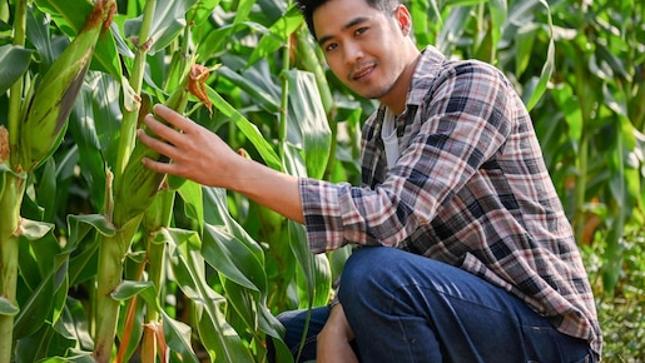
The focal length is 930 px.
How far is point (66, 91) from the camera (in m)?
1.526
